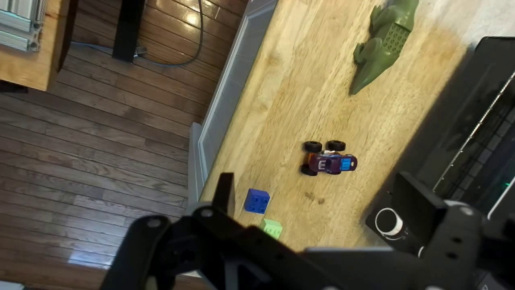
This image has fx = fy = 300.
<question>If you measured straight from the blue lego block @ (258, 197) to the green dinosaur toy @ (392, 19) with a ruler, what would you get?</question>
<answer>~0.317 metres</answer>
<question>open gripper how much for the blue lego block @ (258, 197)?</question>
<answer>~0.036 metres</answer>
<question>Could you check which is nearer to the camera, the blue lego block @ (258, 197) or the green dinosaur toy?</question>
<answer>the green dinosaur toy</answer>
